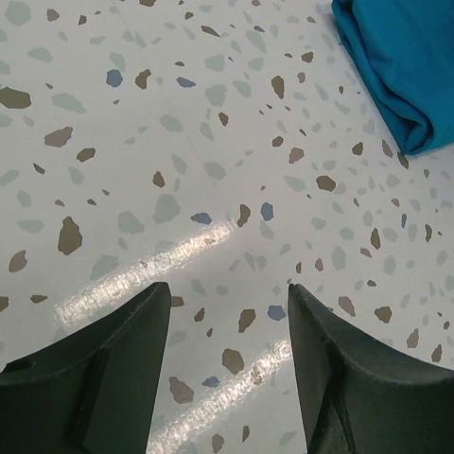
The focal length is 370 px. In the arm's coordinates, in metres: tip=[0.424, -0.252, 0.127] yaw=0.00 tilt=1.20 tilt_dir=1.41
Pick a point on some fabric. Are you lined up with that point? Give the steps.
Fabric: at (417, 51)
Going straight down, the gripper lands at: (170, 316)
Error right in the image ≈ 0.252 m
Error up in the image ≈ 0.297 m
Image right, in the arm's axes = (cos(yaw), sin(yaw)) = (cos(0.00), sin(0.00)) = (1.000, 0.000)
Image up, in the arm's axes = (-sin(yaw), cos(yaw)) = (0.000, 1.000)
Move = error right × image right + error up × image up = 0.252 × (1.000, 0.000) + 0.297 × (0.000, 1.000) = (0.252, 0.297) m
New position = tip + move = (0.424, -0.252) + (0.252, 0.297) = (0.676, 0.045) m
Length of the move = √(0.252² + 0.297²) = 0.390 m
Lined up (within 0.02 m)? 0.390 ≥ 0.02, so no
